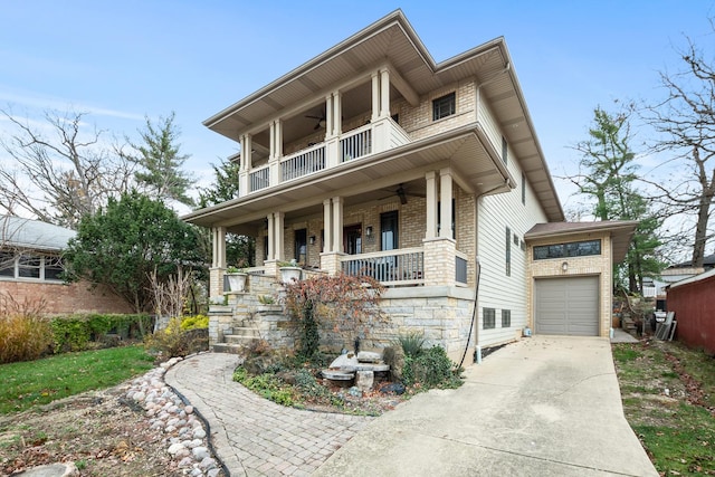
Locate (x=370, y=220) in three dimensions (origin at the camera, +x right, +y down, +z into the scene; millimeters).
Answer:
(407, -566, 11414)

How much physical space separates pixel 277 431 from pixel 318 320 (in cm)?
383

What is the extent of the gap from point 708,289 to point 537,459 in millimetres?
8672

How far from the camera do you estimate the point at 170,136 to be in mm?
26531

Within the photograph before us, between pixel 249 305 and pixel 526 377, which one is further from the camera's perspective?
pixel 249 305

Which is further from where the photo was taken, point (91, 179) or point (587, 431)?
point (91, 179)

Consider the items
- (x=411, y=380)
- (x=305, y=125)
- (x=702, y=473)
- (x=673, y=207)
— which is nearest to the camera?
(x=702, y=473)

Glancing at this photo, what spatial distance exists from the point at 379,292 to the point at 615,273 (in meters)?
20.6

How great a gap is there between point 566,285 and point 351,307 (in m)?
10.2

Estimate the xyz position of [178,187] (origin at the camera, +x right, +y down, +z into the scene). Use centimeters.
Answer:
(-1316, -377, 2647)

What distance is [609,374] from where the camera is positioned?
6.91 metres

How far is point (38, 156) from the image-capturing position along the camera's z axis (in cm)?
2030

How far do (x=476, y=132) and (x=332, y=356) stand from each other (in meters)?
5.28

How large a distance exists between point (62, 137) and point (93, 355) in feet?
59.6

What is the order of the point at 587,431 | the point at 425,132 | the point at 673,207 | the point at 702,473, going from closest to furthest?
1. the point at 702,473
2. the point at 587,431
3. the point at 673,207
4. the point at 425,132

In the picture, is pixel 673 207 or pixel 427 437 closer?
pixel 427 437

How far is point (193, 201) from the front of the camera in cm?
2623

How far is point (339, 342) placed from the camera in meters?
8.25

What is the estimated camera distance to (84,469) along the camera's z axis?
334cm

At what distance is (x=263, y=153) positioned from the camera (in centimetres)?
1510

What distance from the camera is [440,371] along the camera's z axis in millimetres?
6340

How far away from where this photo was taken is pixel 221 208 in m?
11.5

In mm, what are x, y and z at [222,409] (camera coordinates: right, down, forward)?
(-1728, 2195, 4629)
